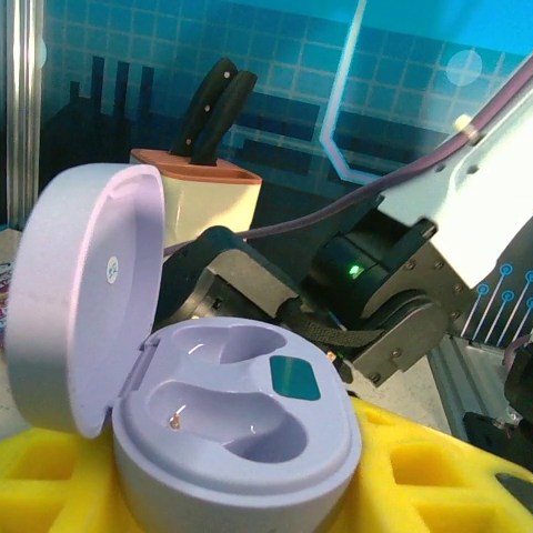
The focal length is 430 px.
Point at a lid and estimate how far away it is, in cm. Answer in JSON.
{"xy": [100, 327], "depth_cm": 7.2}
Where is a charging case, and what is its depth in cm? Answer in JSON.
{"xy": [228, 413], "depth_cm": 6.8}
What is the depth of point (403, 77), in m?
0.590
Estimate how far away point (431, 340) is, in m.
0.226
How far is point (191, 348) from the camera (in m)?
0.089
